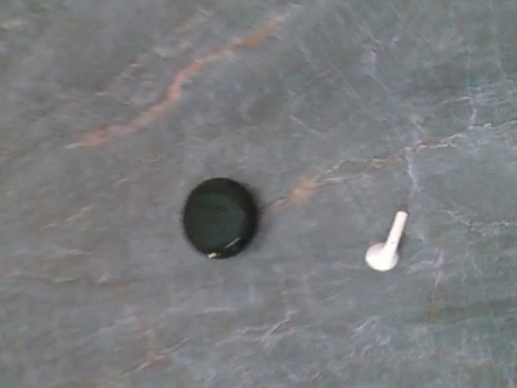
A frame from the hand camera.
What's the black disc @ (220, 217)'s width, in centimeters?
4.8
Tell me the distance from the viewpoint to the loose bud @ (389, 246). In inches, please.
11.3
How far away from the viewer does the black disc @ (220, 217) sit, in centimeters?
32.1
